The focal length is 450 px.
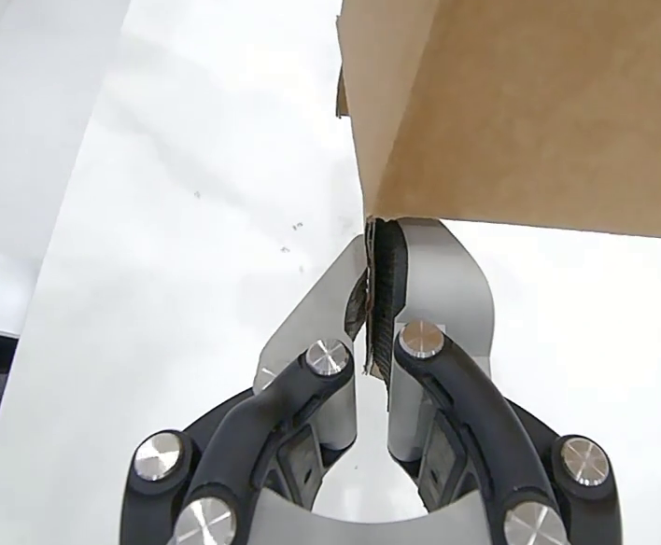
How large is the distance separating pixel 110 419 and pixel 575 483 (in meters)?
0.263

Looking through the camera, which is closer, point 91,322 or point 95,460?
point 95,460

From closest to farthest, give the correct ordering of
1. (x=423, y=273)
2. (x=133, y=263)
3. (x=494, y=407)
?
(x=494, y=407)
(x=423, y=273)
(x=133, y=263)

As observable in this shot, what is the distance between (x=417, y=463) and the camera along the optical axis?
0.095m

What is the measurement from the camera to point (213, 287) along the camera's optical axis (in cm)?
30.6

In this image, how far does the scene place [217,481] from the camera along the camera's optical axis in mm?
70

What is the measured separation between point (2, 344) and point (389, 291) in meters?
0.687

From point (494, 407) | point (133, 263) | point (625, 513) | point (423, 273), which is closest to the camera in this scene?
point (494, 407)

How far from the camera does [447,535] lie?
0.062 m

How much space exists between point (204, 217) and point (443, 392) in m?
0.278

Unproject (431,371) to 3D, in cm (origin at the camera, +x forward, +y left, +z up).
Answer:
(8.3, -1.7, -1.9)

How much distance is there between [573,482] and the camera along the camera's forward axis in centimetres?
6.8

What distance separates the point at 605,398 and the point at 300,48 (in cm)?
38.2

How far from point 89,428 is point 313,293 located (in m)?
0.219

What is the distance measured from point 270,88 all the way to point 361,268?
318mm

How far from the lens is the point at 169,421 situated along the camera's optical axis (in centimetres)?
27.1

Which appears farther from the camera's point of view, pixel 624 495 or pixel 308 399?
pixel 624 495

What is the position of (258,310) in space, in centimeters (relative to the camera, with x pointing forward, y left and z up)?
(30.0, 5.0, -2.6)

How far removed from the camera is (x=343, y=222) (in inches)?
12.99

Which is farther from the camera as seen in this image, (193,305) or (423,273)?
(193,305)

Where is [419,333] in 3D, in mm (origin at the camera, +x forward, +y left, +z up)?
(89, -16, -13)

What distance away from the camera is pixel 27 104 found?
1.108 meters

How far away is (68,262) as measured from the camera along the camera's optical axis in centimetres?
30.9
